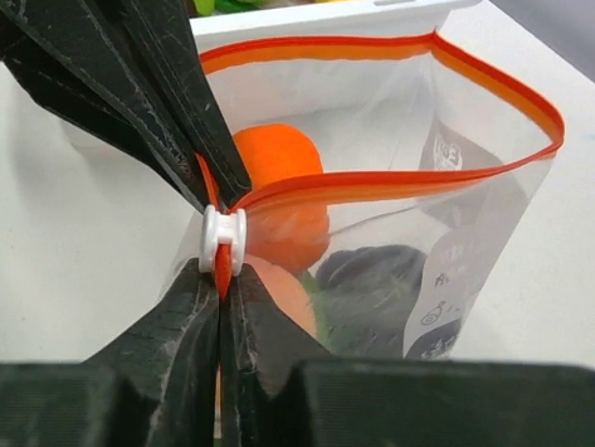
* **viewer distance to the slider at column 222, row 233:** 0.12 m
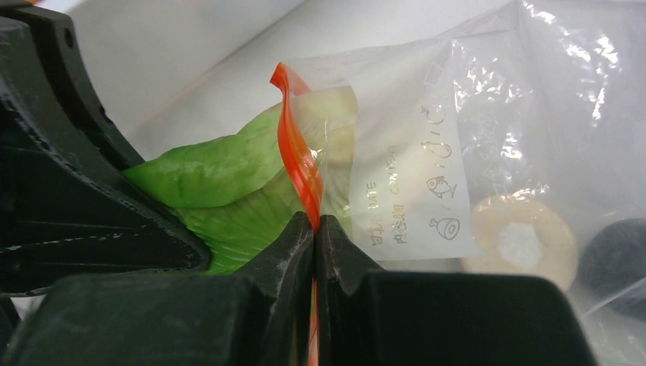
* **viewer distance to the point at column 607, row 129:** 0.28 m
